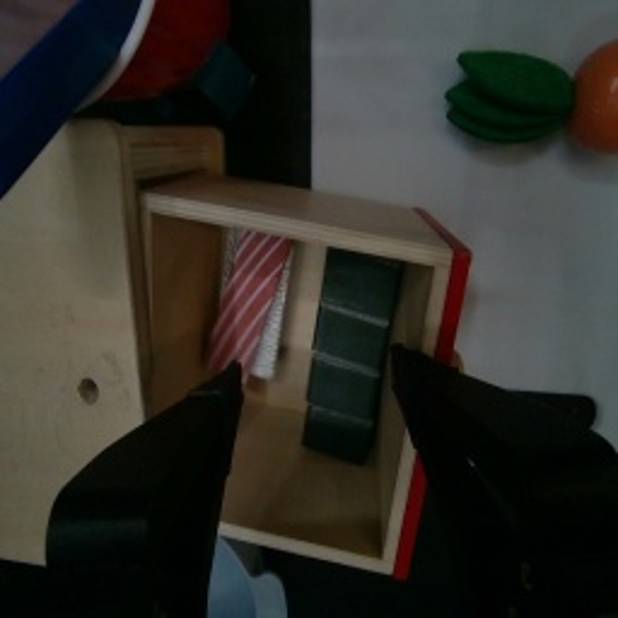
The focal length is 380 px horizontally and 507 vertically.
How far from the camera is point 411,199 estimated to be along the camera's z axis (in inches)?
8.31

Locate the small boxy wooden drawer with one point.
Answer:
[278, 387]

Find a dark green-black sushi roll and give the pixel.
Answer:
(346,363)
